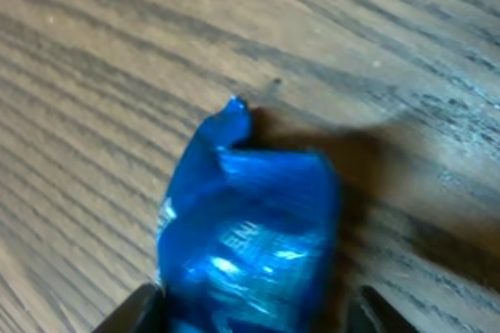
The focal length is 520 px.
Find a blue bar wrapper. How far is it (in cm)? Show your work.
Pixel: (252, 199)
Opposite edges: (157, 251), (330, 267)
Apparent span = sqrt((330 - 157)^2 + (267 - 251)^2) = 174 px
Physical span ≈ 3.2 cm
Depth = focal length * physical span / apparent span = 520 * 3.2 / 174 = 9.6 cm
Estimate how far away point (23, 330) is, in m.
0.180
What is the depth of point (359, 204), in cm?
11.4
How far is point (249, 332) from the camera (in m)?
0.086
